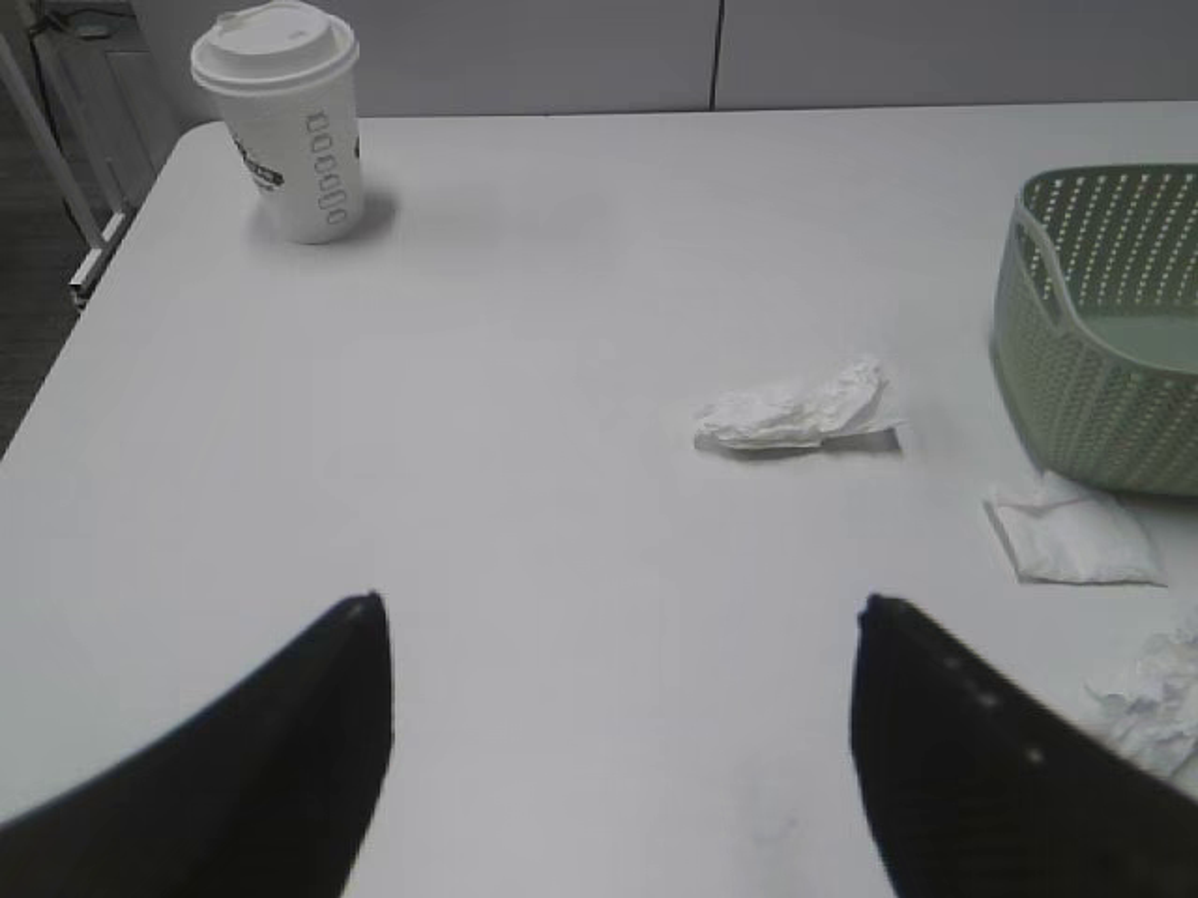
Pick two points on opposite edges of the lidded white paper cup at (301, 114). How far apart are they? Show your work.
Physical size: about 7.5 cm
Edges: (238, 150), (353, 86)
Size in the image = sqrt((353 - 238)^2 + (150 - 86)^2) = 132 px
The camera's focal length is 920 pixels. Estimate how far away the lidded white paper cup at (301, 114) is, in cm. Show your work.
Depth = focal length * physical size / size in the image = 920 * 7.5 / 132 = 52.3 cm
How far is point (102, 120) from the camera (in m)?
1.149
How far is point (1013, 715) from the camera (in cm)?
8.7
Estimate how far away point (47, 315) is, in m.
1.522
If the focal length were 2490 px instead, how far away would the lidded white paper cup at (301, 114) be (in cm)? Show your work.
Depth = focal length * physical size / size in the image = 2490 * 7.5 / 132 = 141.5 cm
